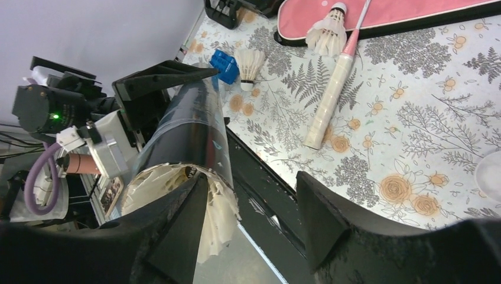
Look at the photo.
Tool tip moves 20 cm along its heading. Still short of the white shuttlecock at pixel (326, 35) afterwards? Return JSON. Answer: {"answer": true}
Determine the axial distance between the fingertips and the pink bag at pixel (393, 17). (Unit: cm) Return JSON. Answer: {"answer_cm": 31.7}
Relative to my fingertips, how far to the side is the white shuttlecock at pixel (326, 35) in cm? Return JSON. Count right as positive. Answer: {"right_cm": 11.5}
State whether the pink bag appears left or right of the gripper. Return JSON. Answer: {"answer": "right"}
